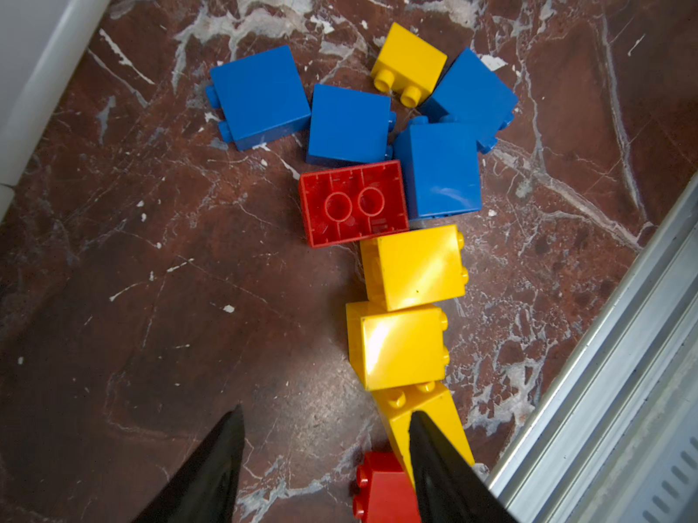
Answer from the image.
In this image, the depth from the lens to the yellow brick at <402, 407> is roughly 14.1 cm.
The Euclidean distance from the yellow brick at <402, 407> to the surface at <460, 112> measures 14.1 cm.
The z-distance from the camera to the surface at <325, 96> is 14.0 cm.
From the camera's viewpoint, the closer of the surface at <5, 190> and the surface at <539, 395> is the surface at <5, 190>.
